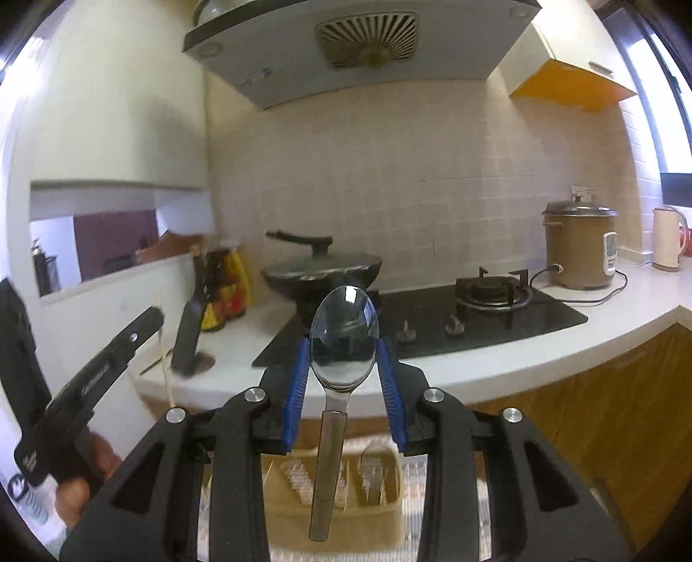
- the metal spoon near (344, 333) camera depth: 0.13 m
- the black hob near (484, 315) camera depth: 0.55 m
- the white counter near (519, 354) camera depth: 0.37 m
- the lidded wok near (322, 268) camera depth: 0.54 m
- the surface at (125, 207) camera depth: 0.73 m
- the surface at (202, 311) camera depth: 0.51 m
